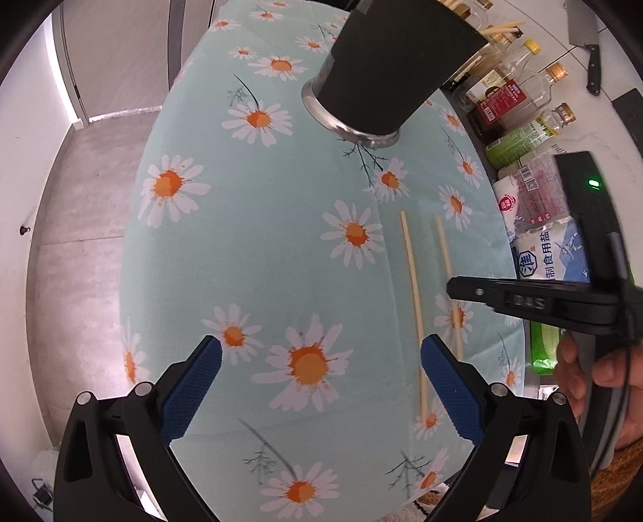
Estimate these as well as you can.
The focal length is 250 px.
The depth of the surface at [149, 217] is 5.4 in.
Comparing how far the surface at [463, 398] and the surface at [291, 329] are from the camera, the farther is the surface at [291, 329].
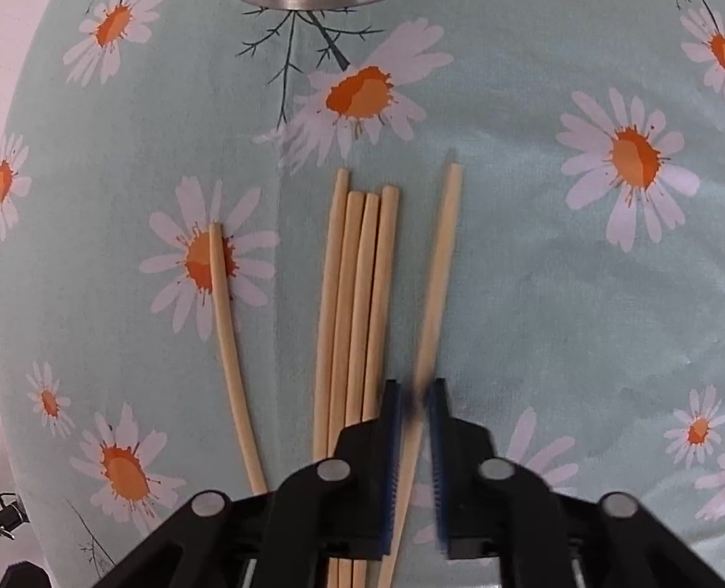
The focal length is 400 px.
The depth of the surface at [489, 363] is 4.9 in.
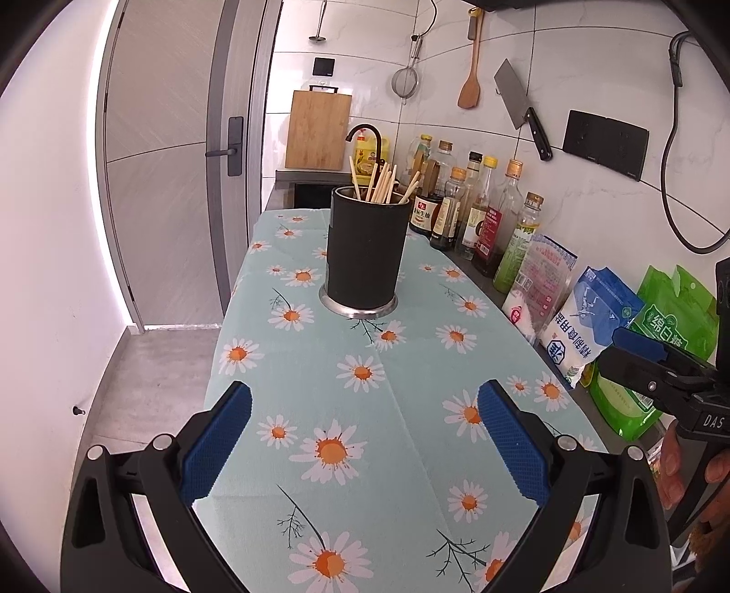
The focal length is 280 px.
The depth of the surface at [236, 407] is 3.7 in.
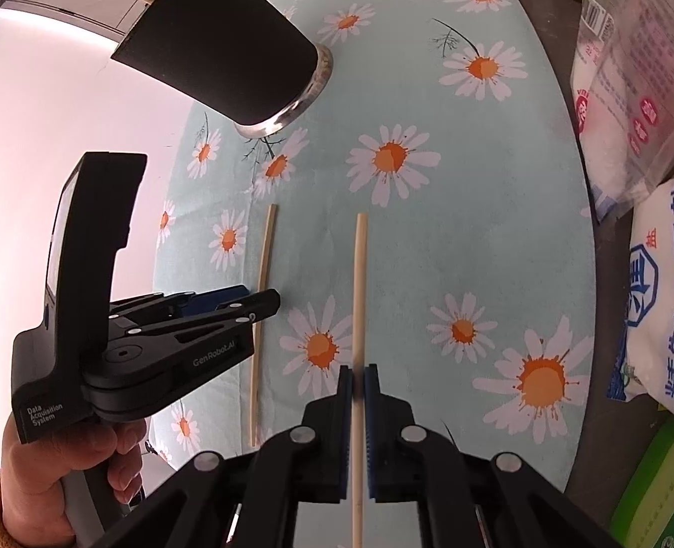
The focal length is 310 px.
The depth of the surface at [324, 418] is 3.3 in.
